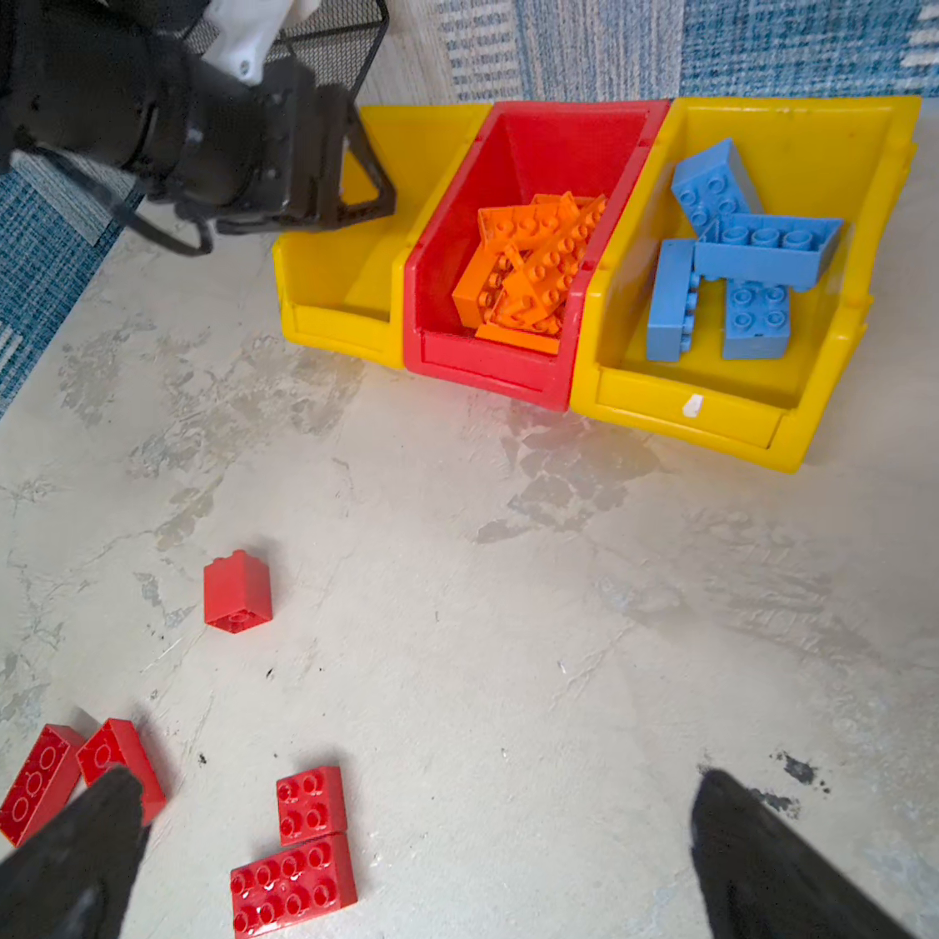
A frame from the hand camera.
<question>How long is it, the yellow bin at pixel (828, 154) (m)? Round it.</question>
<answer>0.18 meters.</answer>
<question>What's the z-distance of the yellow bin at pixel (828, 154) from the camera (m)? Round it.</question>
<answer>Roughly 0.31 meters from the viewpoint.</answer>
<question>Jaw opening for the small glossy red brick at pixel (312, 806) (m)? Round it.</question>
<answer>0.04 meters wide.</answer>
<question>Distance of the small glossy red brick at pixel (312, 806) relative to the yellow bin at pixel (828, 154) (m)? Round it.</question>
<answer>Roughly 0.44 meters.</answer>
